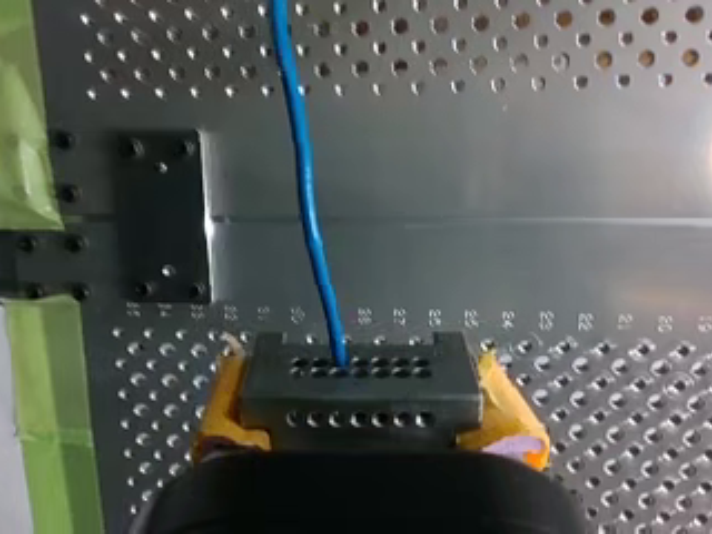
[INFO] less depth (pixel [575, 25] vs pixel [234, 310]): Pixel [575, 25]
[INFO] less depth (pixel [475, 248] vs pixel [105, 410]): Pixel [475, 248]
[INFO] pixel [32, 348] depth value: 0.42 m
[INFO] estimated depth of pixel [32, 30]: 0.37 m
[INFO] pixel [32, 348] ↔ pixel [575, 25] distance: 0.36 m
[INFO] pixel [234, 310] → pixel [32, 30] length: 0.19 m
